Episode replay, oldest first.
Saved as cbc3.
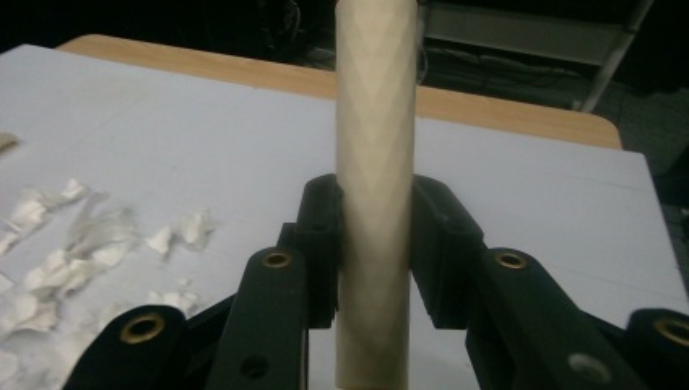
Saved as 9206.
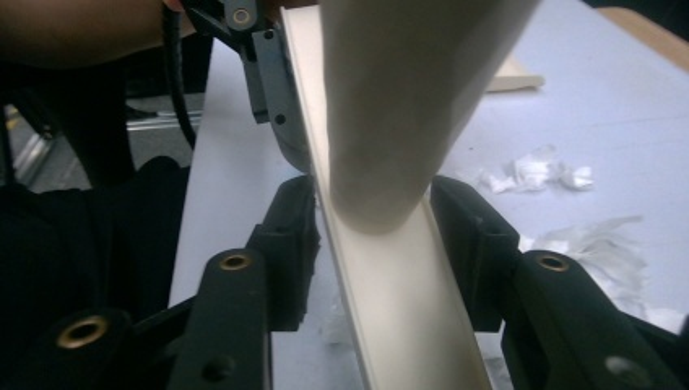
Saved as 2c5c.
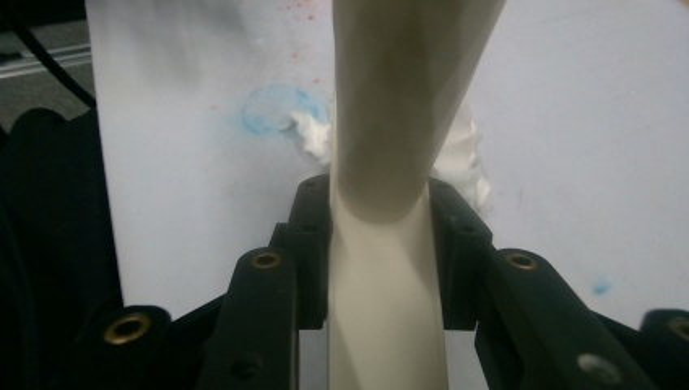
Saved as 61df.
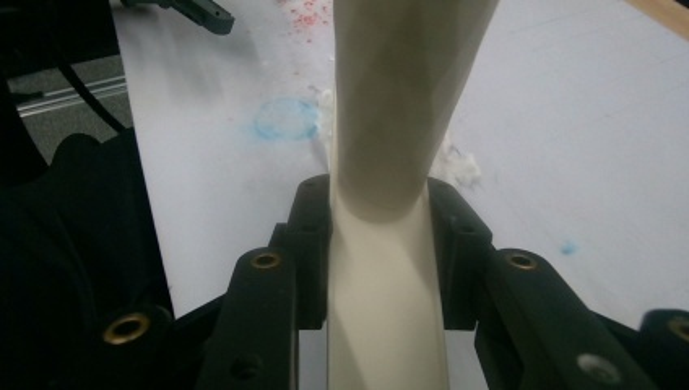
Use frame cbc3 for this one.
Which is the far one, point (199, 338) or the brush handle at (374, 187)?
The brush handle at (374, 187).
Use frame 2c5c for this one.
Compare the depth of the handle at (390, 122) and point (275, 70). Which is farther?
Point (275, 70).
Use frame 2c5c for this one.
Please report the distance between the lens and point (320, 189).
10.3 cm.
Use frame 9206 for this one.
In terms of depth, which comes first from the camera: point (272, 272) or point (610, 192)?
Point (272, 272).
